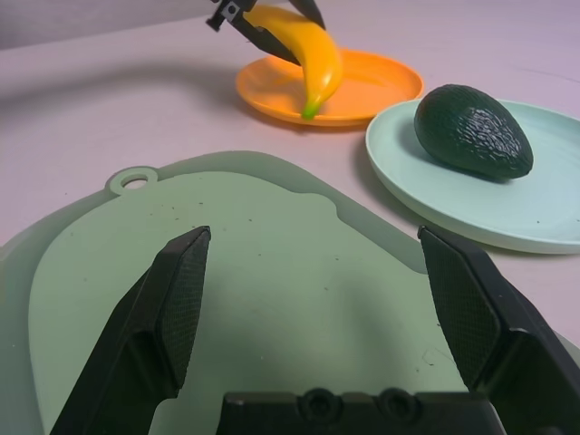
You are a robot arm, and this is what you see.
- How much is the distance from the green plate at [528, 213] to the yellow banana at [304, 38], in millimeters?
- 233 mm
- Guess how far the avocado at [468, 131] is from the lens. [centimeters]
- 24.6 cm
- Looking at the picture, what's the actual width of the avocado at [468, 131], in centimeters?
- 5.4 cm
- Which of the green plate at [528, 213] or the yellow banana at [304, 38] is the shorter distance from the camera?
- the green plate
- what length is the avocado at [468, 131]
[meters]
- 0.082 m
